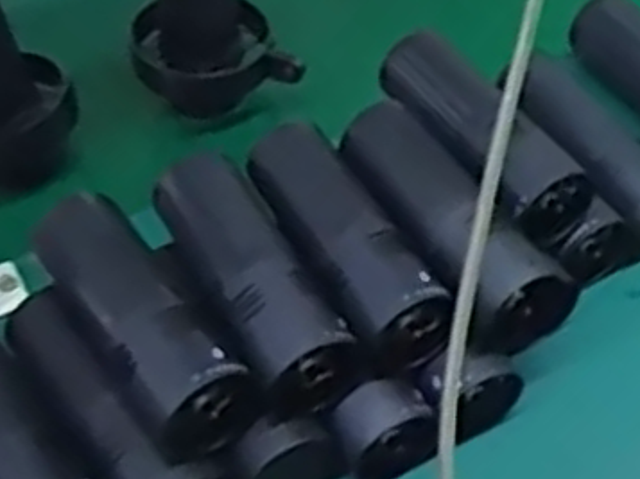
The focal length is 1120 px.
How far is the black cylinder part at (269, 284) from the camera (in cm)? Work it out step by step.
Endpoints: (175, 165), (334, 403)
Actual size ≈ 15.7 cm
Size in the image = sqrt((334 - 175)^2 + (403 - 165)^2) = 286 px
Depth = focal length * actual size / size in the image = 1120 * 15.7 / 286 = 61.5 cm
